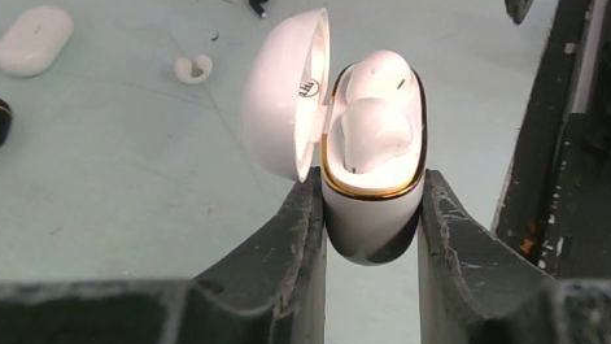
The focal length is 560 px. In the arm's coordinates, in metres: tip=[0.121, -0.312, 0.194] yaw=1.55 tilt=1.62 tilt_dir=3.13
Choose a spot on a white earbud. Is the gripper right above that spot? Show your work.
White earbud: pixel (375, 123)
Spot straight below the gripper: (379, 179)
Gap right in the picture ≈ -0.003 m
Gap up in the picture ≈ -0.013 m (as if seen from straight overhead; perspective puts the point's pixel above the landing spot)
Picture right, in the arm's axes = (cos(yaw), sin(yaw)) = (cos(1.55), sin(1.55)) = (0.021, 1.000)
Picture up, in the arm's axes = (-sin(yaw), cos(yaw)) = (-1.000, 0.021)
Move = gap right × picture right + gap up × picture up = -0.003 × (0.021, 1.000) + (-0.013) × (-1.000, 0.021) = (0.013, -0.003) m
Target = tip + move = (0.121, -0.312) + (0.013, -0.003) = (0.134, -0.315) m
Length of the move = √(0.013² + (-0.003)²) = 0.013 m
Lined up (within 0.02 m)? 0.013 < 0.02, so yes
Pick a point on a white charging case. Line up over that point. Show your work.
White charging case: pixel (291, 112)
Spot straight below the gripper: (379, 179)
Gap right in the picture ≈ -0.019 m
Gap up in the picture ≈ -0.015 m (as if seen from straight overhead; perspective puts the point's pixel above the landing spot)
Picture right, in the arm's axes = (cos(yaw), sin(yaw)) = (cos(1.55), sin(1.55)) = (0.021, 1.000)
Picture up, in the arm's axes = (-sin(yaw), cos(yaw)) = (-1.000, 0.021)
Move = gap right × picture right + gap up × picture up = -0.019 × (0.021, 1.000) + (-0.015) × (-1.000, 0.021) = (0.015, -0.019) m
Target = tip + move = (0.121, -0.312) + (0.015, -0.019) = (0.136, -0.331) m
Length of the move = √(0.015² + (-0.019)²) = 0.024 m
Lined up to begin with (within 0.02 m)? 0.024 ≥ 0.02, so no
